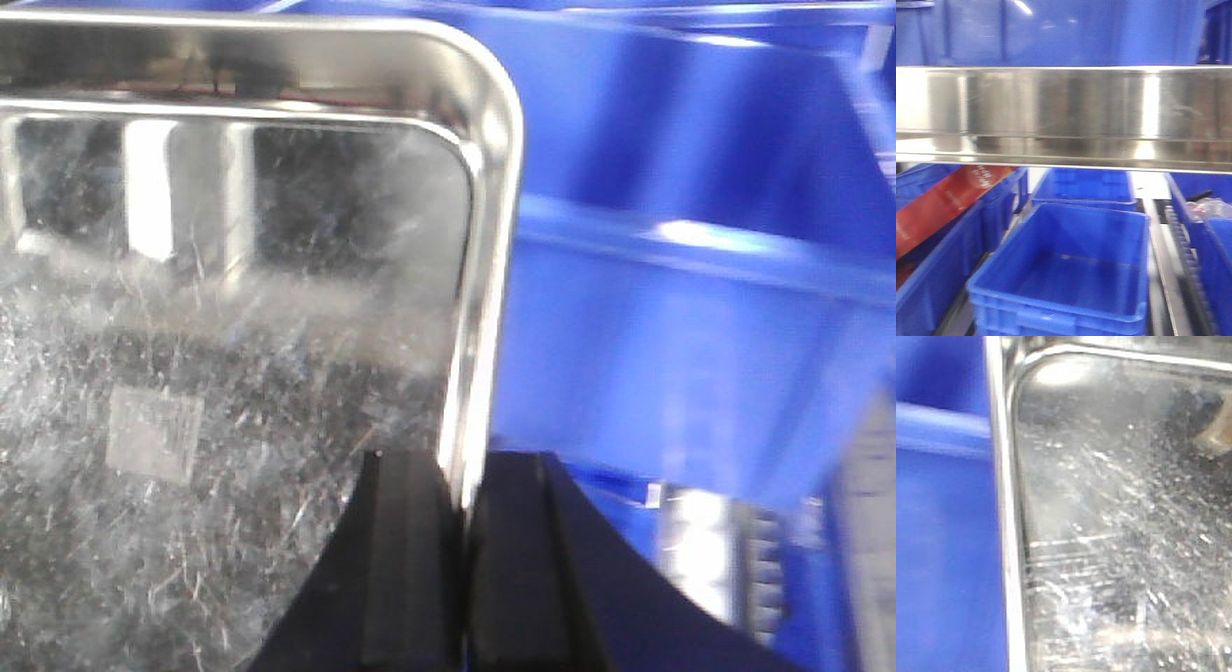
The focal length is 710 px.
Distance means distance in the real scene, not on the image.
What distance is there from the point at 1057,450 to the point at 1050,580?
0.130ft

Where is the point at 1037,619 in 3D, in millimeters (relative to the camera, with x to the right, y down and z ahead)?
(-6, 27, 166)

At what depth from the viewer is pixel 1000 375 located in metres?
0.193

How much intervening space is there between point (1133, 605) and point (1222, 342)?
4.18 inches

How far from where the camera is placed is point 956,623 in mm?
416

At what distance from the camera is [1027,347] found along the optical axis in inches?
8.85

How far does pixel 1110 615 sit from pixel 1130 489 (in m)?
0.039

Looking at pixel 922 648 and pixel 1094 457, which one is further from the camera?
pixel 922 648

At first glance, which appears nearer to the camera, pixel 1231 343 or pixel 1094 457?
pixel 1094 457

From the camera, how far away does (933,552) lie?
38.5 centimetres

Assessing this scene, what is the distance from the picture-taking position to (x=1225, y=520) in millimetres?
197

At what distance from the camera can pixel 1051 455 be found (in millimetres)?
192

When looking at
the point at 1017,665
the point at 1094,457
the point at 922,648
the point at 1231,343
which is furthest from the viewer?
the point at 922,648

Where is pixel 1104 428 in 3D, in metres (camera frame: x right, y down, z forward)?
(0.011, -0.021, 0.200)

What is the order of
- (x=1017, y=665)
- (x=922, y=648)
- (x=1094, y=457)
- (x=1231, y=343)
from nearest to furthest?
1. (x=1017, y=665)
2. (x=1094, y=457)
3. (x=1231, y=343)
4. (x=922, y=648)

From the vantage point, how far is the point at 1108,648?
0.540ft

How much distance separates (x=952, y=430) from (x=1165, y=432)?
0.518ft

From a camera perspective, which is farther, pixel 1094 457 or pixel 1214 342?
pixel 1214 342

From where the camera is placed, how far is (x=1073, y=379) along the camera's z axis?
0.681ft

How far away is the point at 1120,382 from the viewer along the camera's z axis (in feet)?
0.692

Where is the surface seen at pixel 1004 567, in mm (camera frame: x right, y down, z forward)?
(-11, 12, 135)

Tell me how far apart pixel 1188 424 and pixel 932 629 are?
0.830 ft

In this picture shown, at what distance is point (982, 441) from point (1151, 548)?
0.562ft
